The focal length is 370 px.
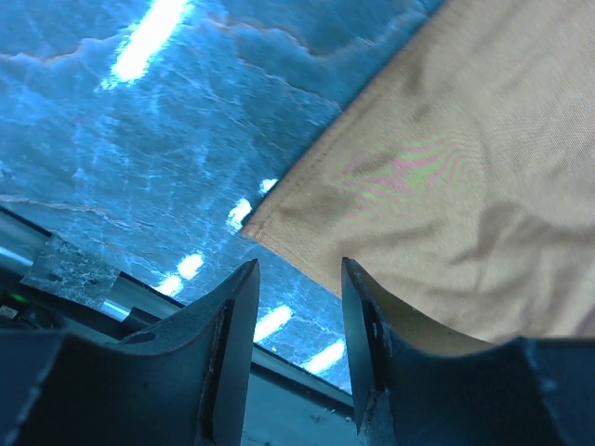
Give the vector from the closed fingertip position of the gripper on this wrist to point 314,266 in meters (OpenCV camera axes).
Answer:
(0.008, 0.003, 0.040)

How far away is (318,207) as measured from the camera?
169 mm

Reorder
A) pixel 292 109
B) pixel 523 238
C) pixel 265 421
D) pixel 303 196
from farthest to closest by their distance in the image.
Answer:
pixel 265 421 > pixel 523 238 > pixel 303 196 > pixel 292 109

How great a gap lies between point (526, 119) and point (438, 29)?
0.057 metres

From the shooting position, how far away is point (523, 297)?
0.215 meters

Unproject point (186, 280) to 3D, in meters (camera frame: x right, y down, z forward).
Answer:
(-0.060, 0.029, 0.188)

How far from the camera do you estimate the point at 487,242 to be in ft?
0.620

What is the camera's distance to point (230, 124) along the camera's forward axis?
0.144 m

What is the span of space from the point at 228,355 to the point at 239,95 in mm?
95

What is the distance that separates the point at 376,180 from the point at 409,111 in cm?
3.2

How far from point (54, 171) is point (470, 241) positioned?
0.643 feet

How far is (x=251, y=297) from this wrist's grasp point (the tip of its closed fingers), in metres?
0.030

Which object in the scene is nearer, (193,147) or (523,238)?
(193,147)

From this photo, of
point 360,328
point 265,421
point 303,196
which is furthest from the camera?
point 265,421

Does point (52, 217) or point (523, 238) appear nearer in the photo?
point (52, 217)

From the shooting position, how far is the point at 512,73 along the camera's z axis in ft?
0.463

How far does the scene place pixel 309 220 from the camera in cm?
17.3

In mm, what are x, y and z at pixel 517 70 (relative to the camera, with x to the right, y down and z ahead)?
(84, -60, 140)

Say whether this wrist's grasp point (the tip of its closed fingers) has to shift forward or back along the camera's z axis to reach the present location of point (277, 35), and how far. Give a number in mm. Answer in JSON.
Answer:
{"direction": "back", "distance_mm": 22}

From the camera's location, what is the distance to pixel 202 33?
12.5 cm

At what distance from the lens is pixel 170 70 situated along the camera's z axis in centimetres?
13.1

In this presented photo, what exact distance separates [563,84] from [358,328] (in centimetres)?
13.1

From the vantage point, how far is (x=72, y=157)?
14.6 cm

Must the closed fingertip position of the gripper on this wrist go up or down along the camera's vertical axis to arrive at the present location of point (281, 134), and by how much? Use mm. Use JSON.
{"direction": "up", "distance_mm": 55}

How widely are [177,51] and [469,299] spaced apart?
0.644 feet

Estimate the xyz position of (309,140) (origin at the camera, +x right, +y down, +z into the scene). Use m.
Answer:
(0.003, -0.035, 0.150)

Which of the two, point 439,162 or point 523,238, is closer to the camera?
point 439,162
